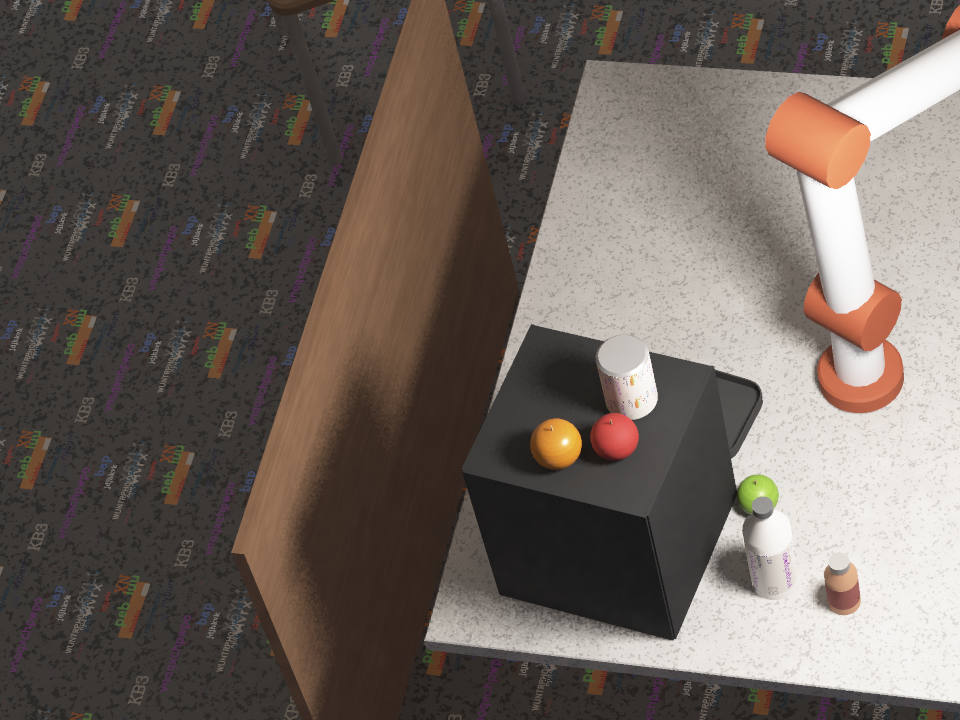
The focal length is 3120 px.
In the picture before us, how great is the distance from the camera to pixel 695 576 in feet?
14.945

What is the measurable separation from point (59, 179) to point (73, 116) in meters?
0.165

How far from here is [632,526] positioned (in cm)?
431.0

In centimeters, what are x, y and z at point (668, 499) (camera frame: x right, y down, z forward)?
(26.3, 19.4, 434.8)

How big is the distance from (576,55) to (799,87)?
1.107 metres

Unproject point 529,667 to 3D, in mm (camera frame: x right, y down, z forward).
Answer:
(85, 526, 5342)

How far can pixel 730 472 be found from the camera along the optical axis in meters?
4.606

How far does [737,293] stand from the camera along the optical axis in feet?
16.046

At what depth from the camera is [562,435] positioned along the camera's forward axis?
4.305m

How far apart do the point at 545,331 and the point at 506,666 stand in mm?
1025

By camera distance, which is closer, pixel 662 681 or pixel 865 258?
pixel 865 258

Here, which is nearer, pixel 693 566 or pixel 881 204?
pixel 693 566

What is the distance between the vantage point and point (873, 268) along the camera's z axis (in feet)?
15.995

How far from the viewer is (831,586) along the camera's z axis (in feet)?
14.622

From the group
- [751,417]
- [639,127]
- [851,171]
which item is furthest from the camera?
[639,127]

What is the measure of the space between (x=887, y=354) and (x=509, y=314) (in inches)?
47.38

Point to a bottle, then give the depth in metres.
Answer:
[842, 585], 4.449 metres

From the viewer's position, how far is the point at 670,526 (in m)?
4.385
